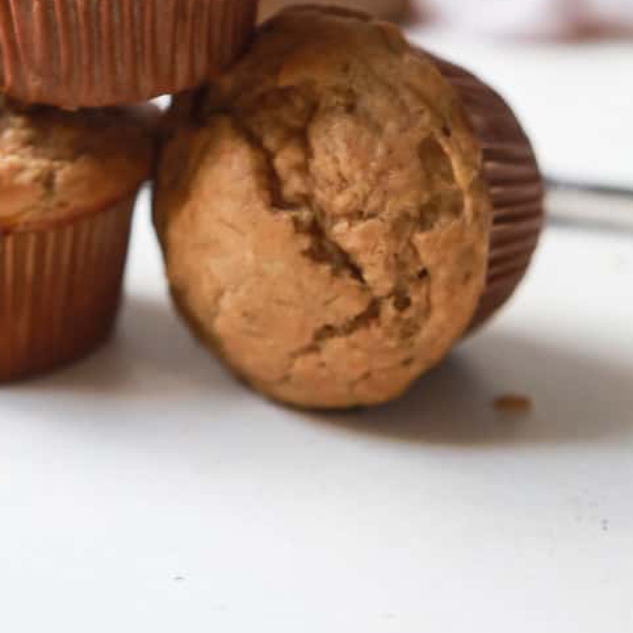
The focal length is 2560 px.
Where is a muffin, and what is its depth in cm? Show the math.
Pixel: (343, 209)
Opposite edges: (264, 392), (410, 49)
Size in the image = √((410 − 264)² + (392 − 49)²) = 373 px
Real size ≈ 6.7 cm
Distance from the camera = focal length × real size ÷ size in the image = 2560 × 6.7 ÷ 373 = 46.0 cm
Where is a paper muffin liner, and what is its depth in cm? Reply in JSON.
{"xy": [100, 7], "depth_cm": 45.8}
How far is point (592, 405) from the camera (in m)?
0.48
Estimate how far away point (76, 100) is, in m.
0.47
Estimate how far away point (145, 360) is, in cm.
49.4
